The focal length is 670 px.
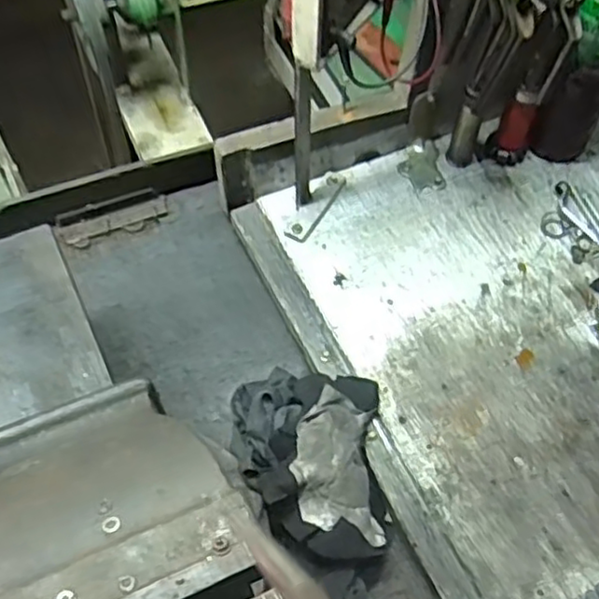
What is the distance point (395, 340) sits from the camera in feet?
2.345

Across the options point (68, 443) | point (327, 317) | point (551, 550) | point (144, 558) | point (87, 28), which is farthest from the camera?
point (87, 28)

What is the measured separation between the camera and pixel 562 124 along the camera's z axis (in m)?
0.824

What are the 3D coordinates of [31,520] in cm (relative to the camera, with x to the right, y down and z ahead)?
(-15.4, 12.8, 38.6)

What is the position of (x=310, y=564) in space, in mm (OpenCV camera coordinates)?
(9, 238, 574)

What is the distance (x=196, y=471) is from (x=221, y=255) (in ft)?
1.493

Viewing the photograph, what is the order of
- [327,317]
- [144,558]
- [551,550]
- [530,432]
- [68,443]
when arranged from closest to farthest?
[144,558] → [68,443] → [551,550] → [530,432] → [327,317]

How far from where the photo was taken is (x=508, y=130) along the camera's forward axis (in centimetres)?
81.6

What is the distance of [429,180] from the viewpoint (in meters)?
0.838

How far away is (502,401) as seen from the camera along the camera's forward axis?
0.676m

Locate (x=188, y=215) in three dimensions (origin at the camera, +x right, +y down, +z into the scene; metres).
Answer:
(-0.132, -0.096, 0.854)

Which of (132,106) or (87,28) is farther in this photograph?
(132,106)

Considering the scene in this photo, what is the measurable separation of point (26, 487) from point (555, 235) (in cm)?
63.4

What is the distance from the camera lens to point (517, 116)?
0.798 metres

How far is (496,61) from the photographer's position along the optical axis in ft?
2.197

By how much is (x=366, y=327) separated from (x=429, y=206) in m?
0.185

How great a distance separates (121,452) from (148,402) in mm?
81

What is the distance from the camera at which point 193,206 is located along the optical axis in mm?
861

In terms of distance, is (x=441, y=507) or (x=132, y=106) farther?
(x=132, y=106)

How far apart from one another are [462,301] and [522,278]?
0.271ft

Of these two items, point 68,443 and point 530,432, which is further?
point 530,432

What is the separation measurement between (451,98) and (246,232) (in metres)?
0.277

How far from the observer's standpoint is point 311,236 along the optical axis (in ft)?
2.588
